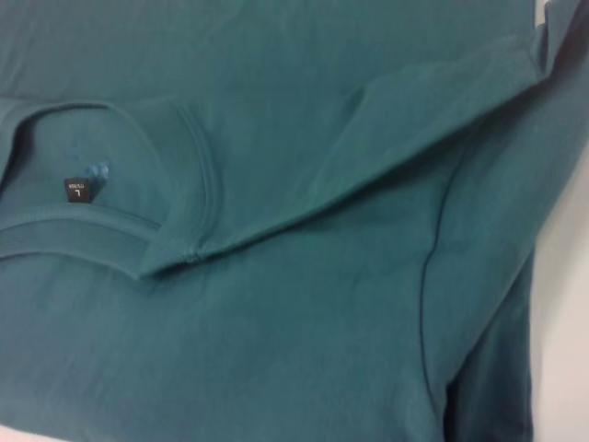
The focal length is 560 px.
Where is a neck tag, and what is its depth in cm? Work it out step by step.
Position in the image: (81, 189)
Endpoints: (76, 178), (78, 202)
Apparent size = sqrt((78 - 76)^2 + (202 - 178)^2) = 24 px
Physical size ≈ 1.4 cm
Depth = focal length * physical size / apparent size = 560 * 1.4 / 24 = 32.7 cm
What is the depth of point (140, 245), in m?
0.296
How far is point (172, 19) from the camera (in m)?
0.353
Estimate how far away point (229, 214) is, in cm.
28.6
